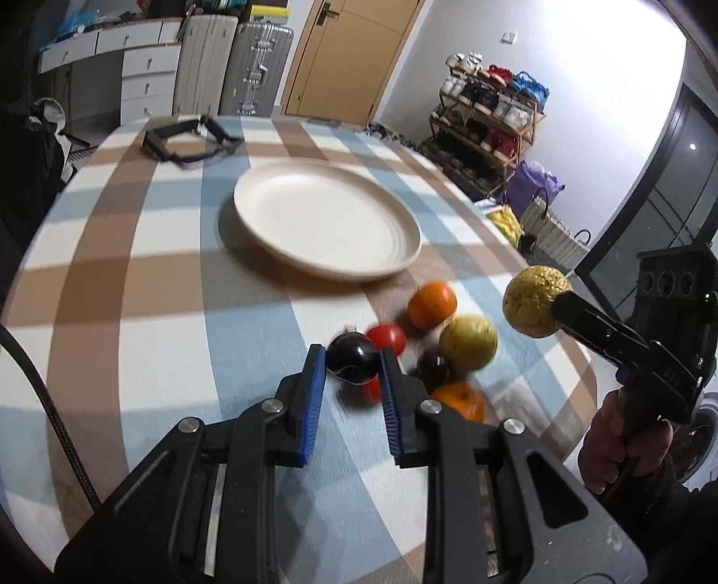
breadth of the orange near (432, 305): 4.2 cm.
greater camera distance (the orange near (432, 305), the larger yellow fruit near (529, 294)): The orange.
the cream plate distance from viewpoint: 28.9 cm.
